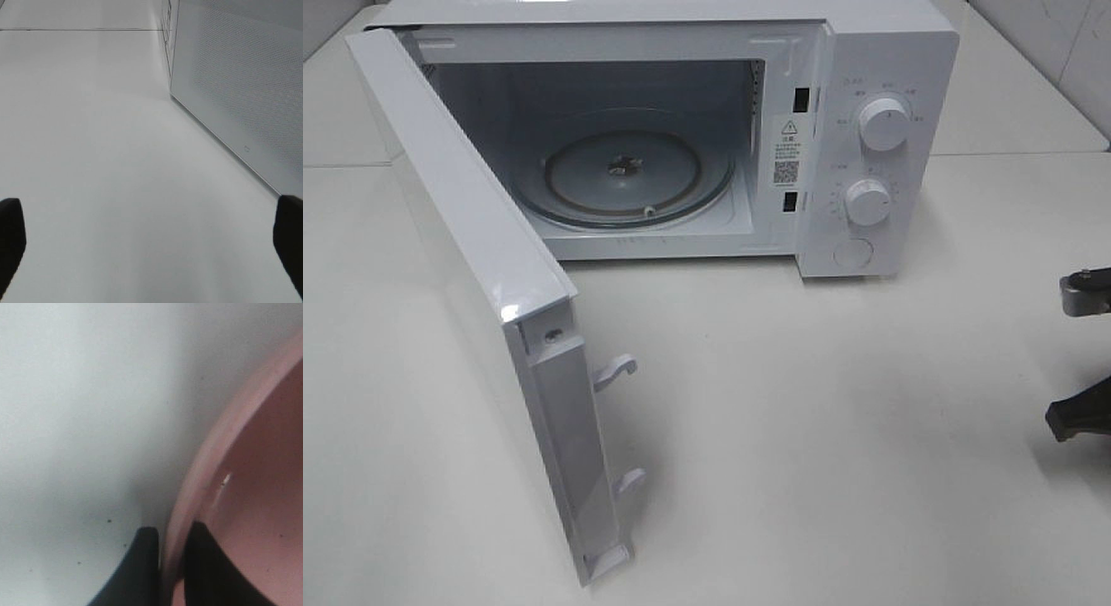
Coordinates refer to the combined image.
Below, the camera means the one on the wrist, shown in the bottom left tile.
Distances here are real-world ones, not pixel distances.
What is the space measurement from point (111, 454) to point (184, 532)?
0.032 metres

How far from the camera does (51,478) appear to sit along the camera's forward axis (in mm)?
116

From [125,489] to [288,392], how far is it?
56 mm

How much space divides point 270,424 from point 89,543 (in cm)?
6.6

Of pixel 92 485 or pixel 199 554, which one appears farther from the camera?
pixel 92 485

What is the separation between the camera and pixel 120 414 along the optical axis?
11.3cm

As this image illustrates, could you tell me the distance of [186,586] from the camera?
0.273 ft

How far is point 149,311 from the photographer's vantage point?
4.19 inches

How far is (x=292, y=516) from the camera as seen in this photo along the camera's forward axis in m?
0.122

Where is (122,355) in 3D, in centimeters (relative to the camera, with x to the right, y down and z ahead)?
(-0.8, -2.8, 10.9)

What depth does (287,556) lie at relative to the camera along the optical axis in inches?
4.96

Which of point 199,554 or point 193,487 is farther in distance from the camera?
point 193,487

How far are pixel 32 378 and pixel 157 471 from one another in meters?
0.045

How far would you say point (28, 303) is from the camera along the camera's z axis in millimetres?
102

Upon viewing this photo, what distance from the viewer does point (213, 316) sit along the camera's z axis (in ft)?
0.357

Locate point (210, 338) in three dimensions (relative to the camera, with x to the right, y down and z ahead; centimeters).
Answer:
(1.7, -3.3, 11.0)

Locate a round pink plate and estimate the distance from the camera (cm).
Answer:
(279, 490), 11.9 cm
